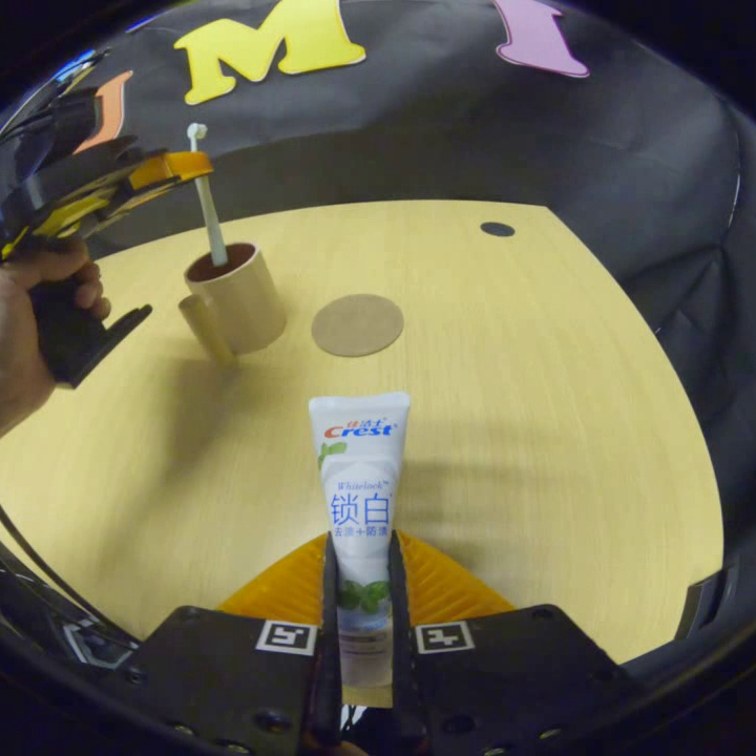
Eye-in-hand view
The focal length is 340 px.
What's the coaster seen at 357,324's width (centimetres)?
9.3 centimetres

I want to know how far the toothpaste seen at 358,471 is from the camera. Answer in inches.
5.4 inches or so.

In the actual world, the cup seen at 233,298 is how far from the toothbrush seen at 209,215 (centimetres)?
I get 9.1 centimetres.

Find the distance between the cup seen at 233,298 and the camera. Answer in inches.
Depth: 10.8 inches.

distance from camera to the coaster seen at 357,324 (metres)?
It's 0.335 metres away.

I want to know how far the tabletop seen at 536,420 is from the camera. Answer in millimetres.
The tabletop seen at 536,420 sits about 251 millimetres away.

